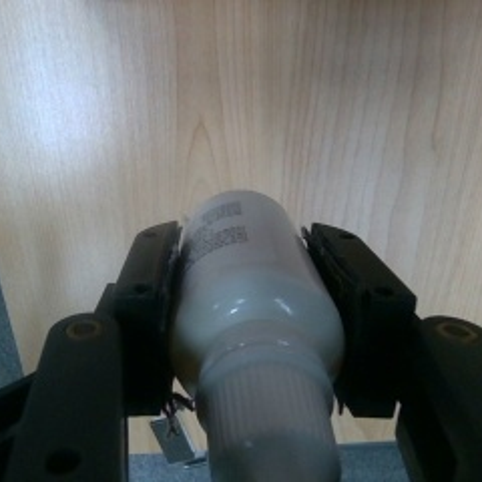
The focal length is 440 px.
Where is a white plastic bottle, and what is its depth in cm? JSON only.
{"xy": [258, 326], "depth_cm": 7.1}
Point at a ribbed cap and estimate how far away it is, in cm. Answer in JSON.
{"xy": [264, 386], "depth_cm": 6.3}
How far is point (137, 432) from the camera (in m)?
0.316
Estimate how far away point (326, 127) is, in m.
0.234
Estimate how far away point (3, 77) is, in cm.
21.8
